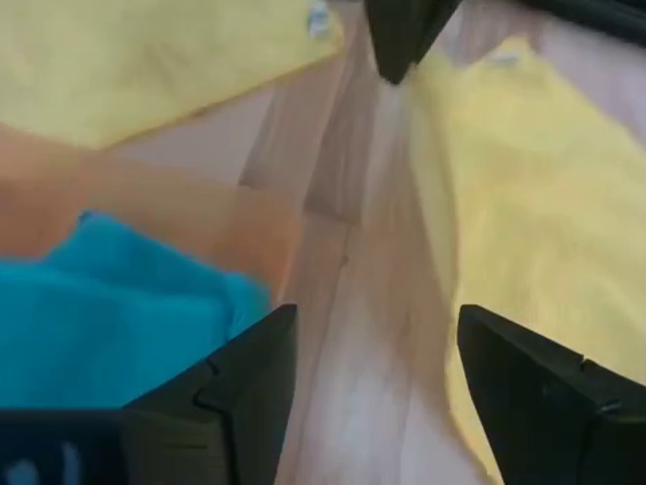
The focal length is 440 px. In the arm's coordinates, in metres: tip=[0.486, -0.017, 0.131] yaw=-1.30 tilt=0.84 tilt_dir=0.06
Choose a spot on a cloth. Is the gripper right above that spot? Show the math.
Cloth: at (62, 332)
Where the gripper would land: (297, 391)
Gap right in the image: about -0.115 m
Gap up in the image: about 0.019 m
Image right, in the arm's axes = (cos(yaw), sin(yaw)) = (cos(-1.30), sin(-1.30)) = (0.267, -0.964)
Image up, in the arm's axes = (-sin(yaw), cos(yaw)) = (0.964, 0.267)
Move = gap right * image right + gap up * image up = -0.115 * (0.267, -0.964) + 0.019 * (0.964, 0.267) = (-0.012, 0.116) m
Goal = tip + move = (0.486, -0.017) + (-0.012, 0.116) = (0.474, 0.099) m
Distance to move = sqrt((-0.012)^2 + 0.116^2) = 0.117 m
Lined up (within 0.02 m)? 0.117 >= 0.02, so no
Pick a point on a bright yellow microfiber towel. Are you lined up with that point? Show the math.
Bright yellow microfiber towel: at (576, 247)
Where the gripper would land: (297, 391)
Gap right in the image: about 0.192 m
Gap up in the image: about 0.102 m
Image right, in the arm's axes = (cos(yaw), sin(yaw)) = (cos(-1.30), sin(-1.30)) = (0.267, -0.964)
Image up, in the arm's axes = (-sin(yaw), cos(yaw)) = (0.964, 0.267)
Move = gap right * image right + gap up * image up = 0.192 * (0.267, -0.964) + 0.102 * (0.964, 0.267) = (0.150, -0.158) m
Goal = tip + move = (0.486, -0.017) + (0.150, -0.158) = (0.636, -0.175) m
Distance to move = sqrt(0.150^2 + (-0.158)^2) = 0.218 m
Lined up (within 0.02 m)? 0.218 >= 0.02, so no
